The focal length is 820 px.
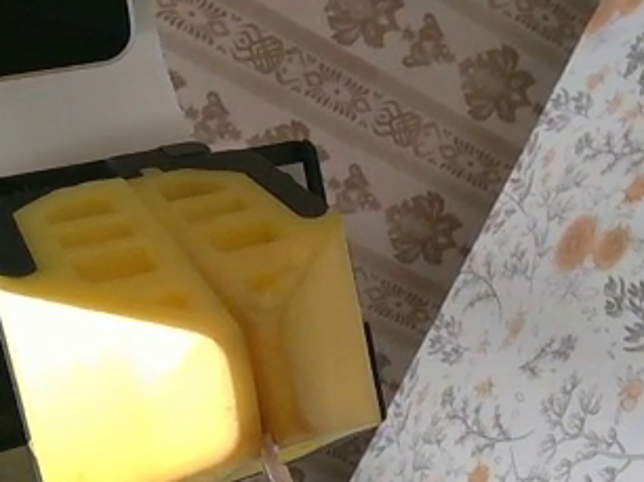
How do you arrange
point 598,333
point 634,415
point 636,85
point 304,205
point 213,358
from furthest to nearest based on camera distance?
point 636,85 → point 598,333 → point 634,415 → point 304,205 → point 213,358

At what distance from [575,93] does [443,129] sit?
13.7cm

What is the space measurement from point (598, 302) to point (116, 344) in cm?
42.3

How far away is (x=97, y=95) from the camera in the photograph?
0.528 ft

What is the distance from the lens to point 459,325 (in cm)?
62.9

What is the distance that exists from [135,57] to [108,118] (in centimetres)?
1.3

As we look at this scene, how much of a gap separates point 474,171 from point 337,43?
16.6 cm

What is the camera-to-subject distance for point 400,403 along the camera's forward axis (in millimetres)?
663

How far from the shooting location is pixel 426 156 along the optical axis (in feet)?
2.41

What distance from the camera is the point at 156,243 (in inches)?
4.51

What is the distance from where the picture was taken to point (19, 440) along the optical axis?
6.33 inches

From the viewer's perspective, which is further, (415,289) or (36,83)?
(415,289)

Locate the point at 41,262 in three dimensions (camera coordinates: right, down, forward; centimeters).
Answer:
(-3.8, 0.3, 11.0)

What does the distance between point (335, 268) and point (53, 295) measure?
3.7 centimetres

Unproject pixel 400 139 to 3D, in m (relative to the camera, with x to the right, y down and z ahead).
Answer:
(0.069, -0.087, 0.728)

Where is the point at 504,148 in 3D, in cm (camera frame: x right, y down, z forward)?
(16.3, -8.2, 74.6)

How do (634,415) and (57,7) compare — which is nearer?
(57,7)

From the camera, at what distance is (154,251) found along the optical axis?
11.2 centimetres

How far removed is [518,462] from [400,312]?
11.21 inches

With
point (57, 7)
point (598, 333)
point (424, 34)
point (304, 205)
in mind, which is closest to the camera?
point (304, 205)

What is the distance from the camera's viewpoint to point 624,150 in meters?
0.53

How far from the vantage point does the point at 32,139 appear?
159mm

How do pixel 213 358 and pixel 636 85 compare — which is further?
pixel 636 85
